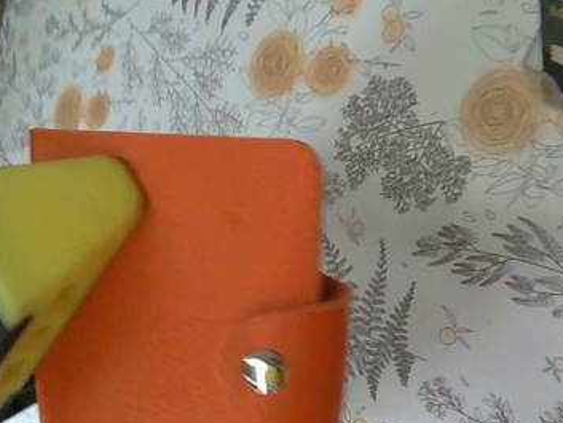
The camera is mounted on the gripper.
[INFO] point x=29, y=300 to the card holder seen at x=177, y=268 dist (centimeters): 3.2
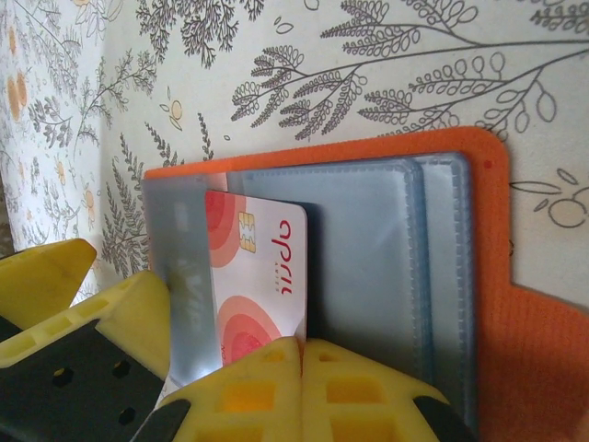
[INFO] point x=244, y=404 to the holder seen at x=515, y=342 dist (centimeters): 5.4
